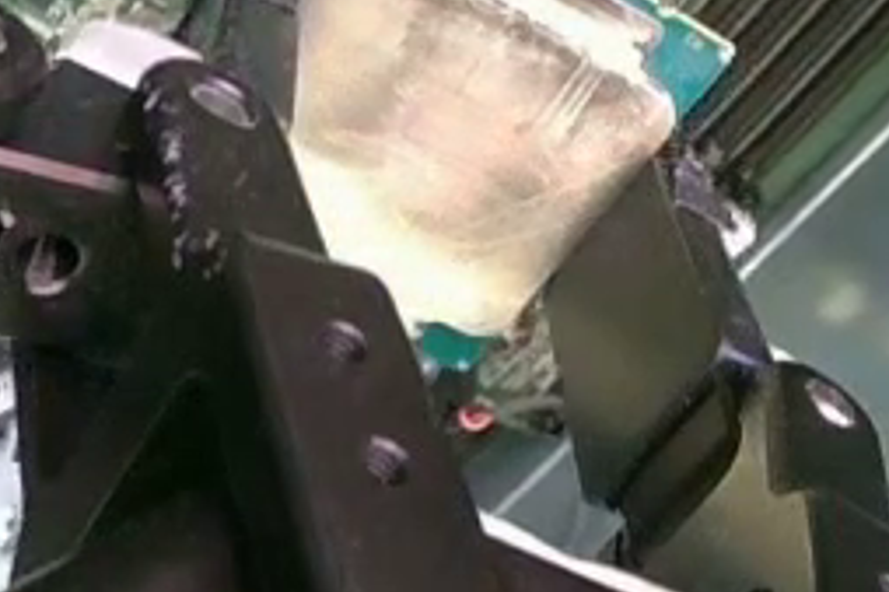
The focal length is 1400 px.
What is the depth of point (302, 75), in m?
0.139
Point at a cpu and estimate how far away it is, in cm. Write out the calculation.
Location: (456, 120)
Opposite edges: (300, 14), (596, 208)
Size in pixels = √((596 - 300)² + (208 - 14)²) = 354 px
Real size ≈ 3.8 cm
Distance from the camera = focal length × real size / size in pixels = 1400 × 3.8 / 354 = 15.0 cm
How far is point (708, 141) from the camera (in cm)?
29.9
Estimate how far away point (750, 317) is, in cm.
13.1
